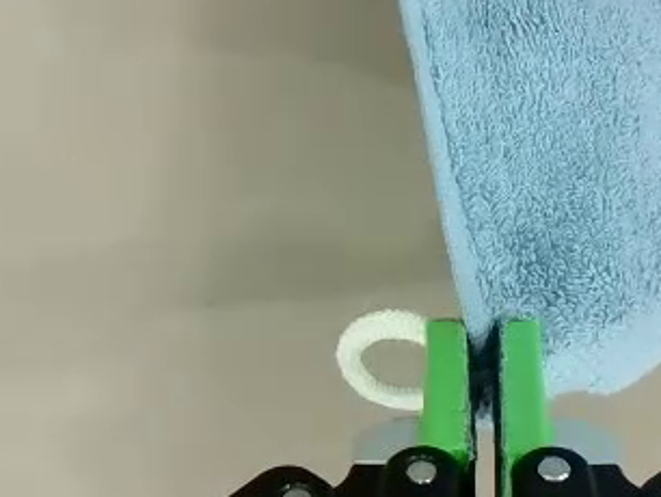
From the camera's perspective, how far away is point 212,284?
0.252 m

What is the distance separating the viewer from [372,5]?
21.4 centimetres

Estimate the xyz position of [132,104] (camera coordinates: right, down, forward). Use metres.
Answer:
(-0.059, -0.041, 0.224)

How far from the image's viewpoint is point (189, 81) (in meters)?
0.222

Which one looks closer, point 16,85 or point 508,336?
point 508,336

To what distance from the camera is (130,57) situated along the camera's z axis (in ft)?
0.714

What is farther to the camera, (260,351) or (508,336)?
(260,351)

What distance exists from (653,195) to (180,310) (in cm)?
15.3

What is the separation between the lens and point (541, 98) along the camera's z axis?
19.5 cm

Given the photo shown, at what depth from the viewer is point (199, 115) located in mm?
226

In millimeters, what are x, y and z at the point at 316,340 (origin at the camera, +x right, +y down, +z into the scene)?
(-5, 31, 263)

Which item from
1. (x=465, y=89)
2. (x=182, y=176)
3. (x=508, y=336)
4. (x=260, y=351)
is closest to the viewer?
(x=508, y=336)

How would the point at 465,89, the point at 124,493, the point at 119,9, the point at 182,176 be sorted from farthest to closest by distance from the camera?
the point at 124,493
the point at 182,176
the point at 119,9
the point at 465,89

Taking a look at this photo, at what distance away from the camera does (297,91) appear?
22.4 centimetres

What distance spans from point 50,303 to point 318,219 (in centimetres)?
9.5

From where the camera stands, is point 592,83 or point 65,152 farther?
point 65,152

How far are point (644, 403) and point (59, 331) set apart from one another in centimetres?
21.9

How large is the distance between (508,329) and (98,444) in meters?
0.196

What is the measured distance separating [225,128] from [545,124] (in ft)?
0.304

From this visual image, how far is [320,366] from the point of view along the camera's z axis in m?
0.268

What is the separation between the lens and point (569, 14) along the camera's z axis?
192mm

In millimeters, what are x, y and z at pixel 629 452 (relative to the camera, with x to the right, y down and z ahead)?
(120, 86, 298)

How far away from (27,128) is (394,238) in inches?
4.71
